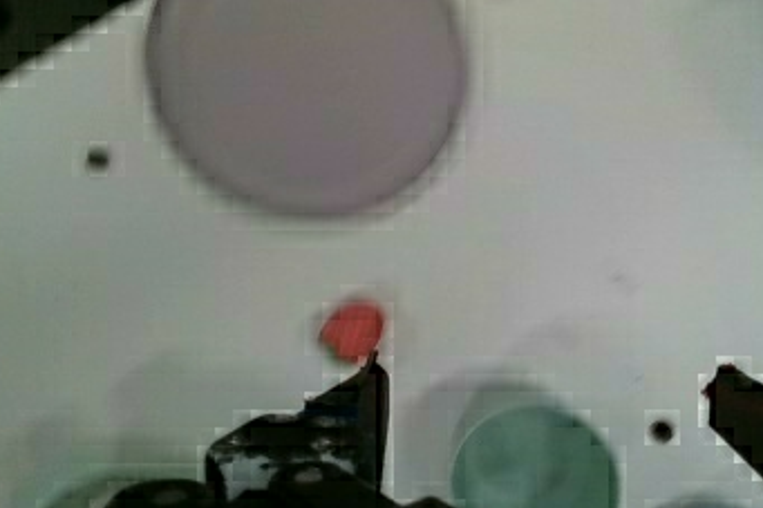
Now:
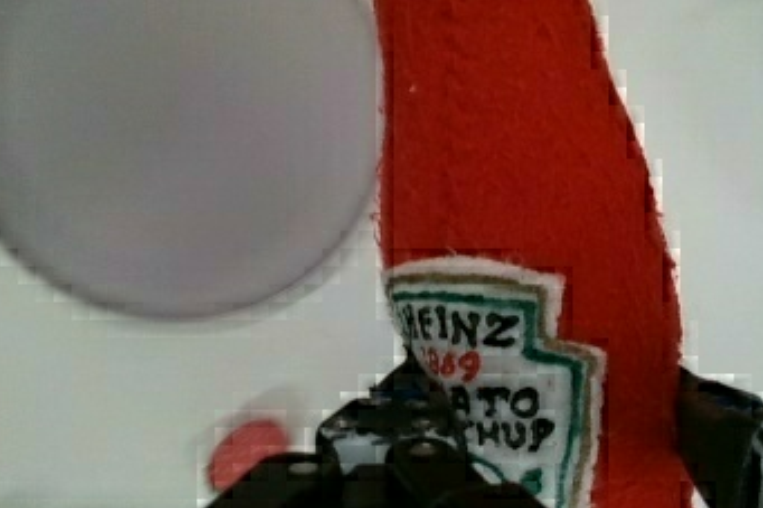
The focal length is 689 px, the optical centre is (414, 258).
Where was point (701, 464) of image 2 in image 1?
on the gripper
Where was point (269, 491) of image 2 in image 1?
on the gripper
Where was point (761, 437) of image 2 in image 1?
on the gripper
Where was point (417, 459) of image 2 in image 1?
on the gripper
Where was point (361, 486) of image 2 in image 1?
on the gripper
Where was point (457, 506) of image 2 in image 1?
on the gripper
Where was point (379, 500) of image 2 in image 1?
on the gripper
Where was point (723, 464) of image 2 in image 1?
on the gripper
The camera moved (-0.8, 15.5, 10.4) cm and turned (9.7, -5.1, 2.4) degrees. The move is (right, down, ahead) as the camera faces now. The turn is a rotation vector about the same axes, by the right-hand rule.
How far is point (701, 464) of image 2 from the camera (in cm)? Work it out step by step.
Match in image 1: it moves with the camera, so can't triangulate
Depth ≈ 14.3 cm
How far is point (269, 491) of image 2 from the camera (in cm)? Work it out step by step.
Match in image 1: it moves with the camera, so can't triangulate
Depth ≈ 9.8 cm
